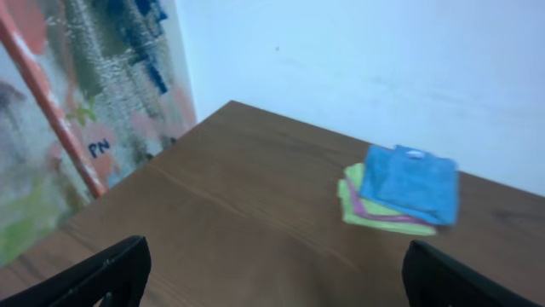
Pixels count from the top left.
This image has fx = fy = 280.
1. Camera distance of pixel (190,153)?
Roughly 26.1 in
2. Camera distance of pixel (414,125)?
Roughly 25.5 in
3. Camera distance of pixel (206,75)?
Roughly 35.4 in
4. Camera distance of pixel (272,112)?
Roughly 32.9 in
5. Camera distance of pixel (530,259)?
Roughly 18.3 in
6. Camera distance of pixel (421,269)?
Roughly 3.3 in
